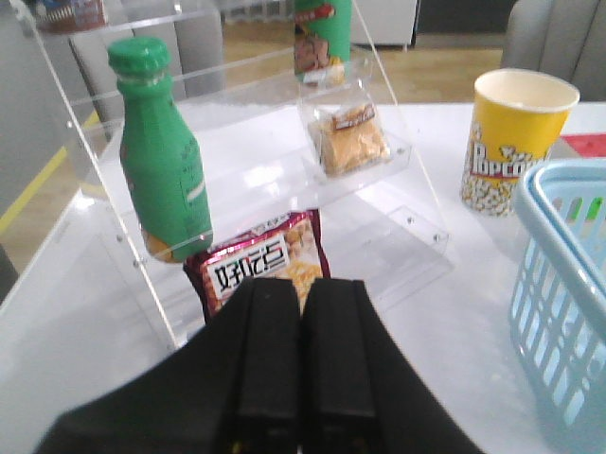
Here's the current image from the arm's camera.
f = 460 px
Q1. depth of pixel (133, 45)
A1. 34.1 cm

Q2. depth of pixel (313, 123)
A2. 52.9 cm

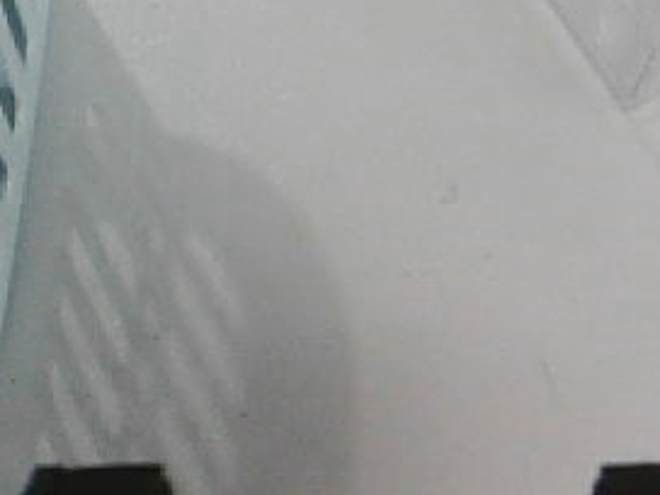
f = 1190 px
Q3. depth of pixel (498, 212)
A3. 34.4 cm

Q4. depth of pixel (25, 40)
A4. 32.2 cm

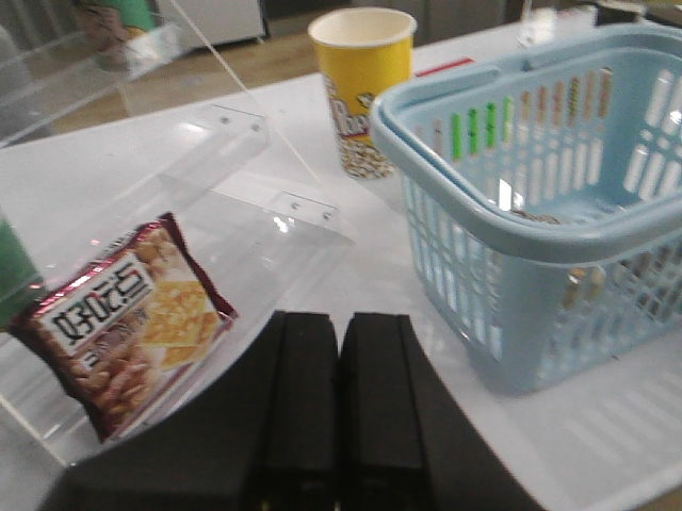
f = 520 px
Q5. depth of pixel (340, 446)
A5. 8.4 cm

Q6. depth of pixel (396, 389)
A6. 8.7 cm

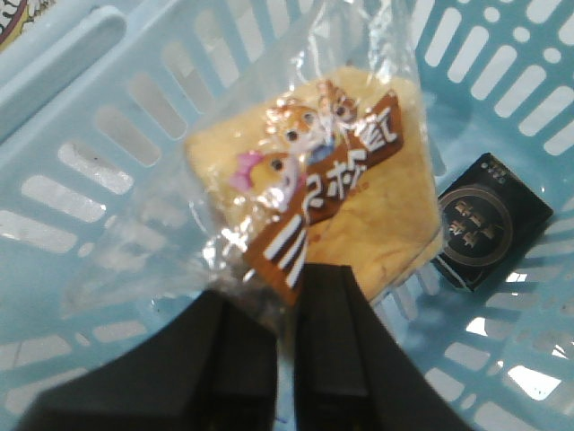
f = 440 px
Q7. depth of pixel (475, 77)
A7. 28.4 cm

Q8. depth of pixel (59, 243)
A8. 21.1 cm

